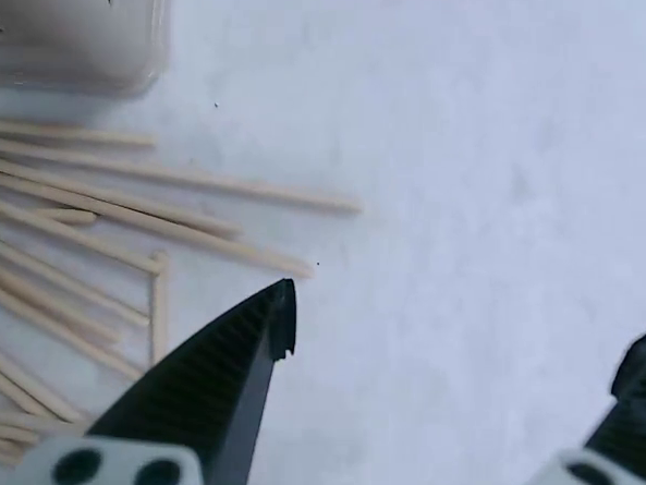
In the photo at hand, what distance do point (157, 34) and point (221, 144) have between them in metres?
0.05

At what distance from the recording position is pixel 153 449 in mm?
75

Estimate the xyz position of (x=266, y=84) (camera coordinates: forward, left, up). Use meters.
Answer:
(0.208, 0.024, 0.067)

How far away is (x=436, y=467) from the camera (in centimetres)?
21.1

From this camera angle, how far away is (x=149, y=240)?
210 millimetres

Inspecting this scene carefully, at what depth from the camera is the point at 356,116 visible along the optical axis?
0.21m

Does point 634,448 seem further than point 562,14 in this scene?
No

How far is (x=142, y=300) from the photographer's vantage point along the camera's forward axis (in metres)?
0.21

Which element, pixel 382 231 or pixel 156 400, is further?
pixel 382 231

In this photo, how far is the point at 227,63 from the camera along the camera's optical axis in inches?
8.17

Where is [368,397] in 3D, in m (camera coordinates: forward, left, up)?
(0.211, -0.019, -0.065)

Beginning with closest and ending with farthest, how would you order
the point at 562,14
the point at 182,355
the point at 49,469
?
the point at 49,469 → the point at 182,355 → the point at 562,14

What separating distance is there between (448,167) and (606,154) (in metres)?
0.07

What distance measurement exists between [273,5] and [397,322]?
5.64 inches

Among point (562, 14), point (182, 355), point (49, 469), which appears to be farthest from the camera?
point (562, 14)

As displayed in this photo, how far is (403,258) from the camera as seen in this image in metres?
0.21

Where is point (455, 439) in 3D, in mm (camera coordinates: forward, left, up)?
(211, -55, -82)

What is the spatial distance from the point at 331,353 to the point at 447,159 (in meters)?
0.10

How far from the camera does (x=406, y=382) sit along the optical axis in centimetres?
21.0

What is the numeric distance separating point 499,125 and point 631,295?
0.09 meters

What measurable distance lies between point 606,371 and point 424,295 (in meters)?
0.08

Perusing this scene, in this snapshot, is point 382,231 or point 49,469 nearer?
point 49,469

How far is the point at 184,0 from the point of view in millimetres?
207
